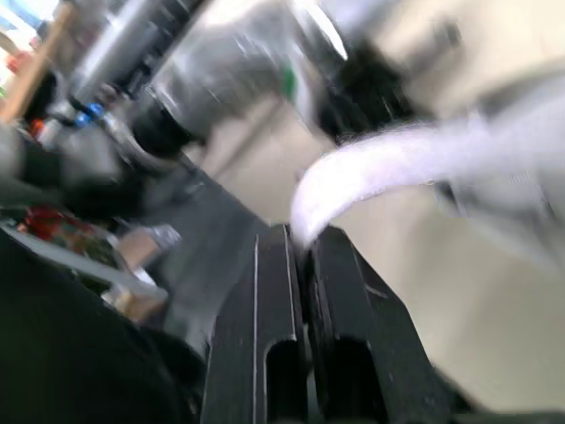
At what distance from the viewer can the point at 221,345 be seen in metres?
0.062

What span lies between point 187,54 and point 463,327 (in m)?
0.243

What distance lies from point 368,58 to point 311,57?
0.030 m

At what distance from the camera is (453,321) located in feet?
0.663

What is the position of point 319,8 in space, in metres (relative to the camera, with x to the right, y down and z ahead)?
(0.017, -0.093, 0.180)

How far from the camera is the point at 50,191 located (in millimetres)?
305

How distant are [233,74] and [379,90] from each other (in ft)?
0.357

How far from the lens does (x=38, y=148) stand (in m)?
0.303

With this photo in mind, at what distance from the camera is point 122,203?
13.24 inches

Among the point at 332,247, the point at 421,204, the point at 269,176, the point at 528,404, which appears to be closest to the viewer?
the point at 332,247

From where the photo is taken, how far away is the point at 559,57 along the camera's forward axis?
0.231 metres

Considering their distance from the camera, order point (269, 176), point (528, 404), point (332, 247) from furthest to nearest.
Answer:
point (269, 176)
point (528, 404)
point (332, 247)

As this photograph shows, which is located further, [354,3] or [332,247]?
[354,3]

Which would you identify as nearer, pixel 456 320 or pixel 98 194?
pixel 456 320

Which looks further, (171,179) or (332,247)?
(171,179)

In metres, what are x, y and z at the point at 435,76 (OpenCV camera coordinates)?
(0.107, -0.095, 0.280)

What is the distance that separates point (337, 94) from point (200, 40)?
0.118 metres

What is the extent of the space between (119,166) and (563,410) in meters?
0.319

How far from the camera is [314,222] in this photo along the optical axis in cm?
8.2

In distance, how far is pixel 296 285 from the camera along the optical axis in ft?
0.233

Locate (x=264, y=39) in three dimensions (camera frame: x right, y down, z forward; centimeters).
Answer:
(-1.2, -11.1, 25.4)

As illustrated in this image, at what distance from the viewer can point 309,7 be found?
18.3 centimetres

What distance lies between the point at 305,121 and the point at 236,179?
0.484 feet
